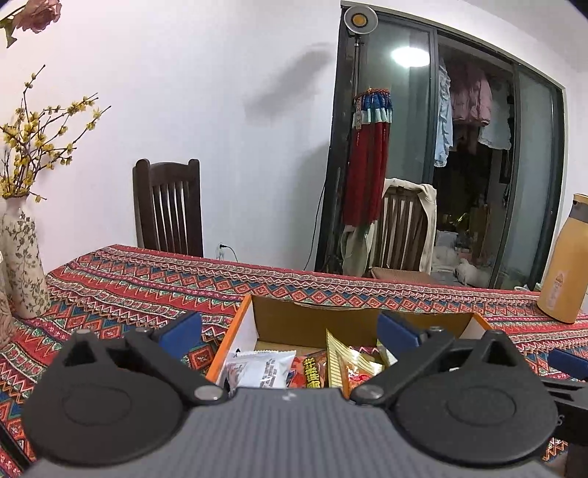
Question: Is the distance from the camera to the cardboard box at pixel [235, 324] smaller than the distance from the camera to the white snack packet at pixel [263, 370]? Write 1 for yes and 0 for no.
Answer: 0

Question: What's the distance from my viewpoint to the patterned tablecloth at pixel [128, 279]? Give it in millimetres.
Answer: ~470 mm

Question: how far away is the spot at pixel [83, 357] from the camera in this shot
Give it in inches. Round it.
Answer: ~3 in

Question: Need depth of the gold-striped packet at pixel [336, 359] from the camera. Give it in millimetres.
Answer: ~262 mm

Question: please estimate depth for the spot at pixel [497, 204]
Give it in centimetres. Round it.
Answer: ~290 cm

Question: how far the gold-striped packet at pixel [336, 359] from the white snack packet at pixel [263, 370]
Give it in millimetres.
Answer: ~101 mm

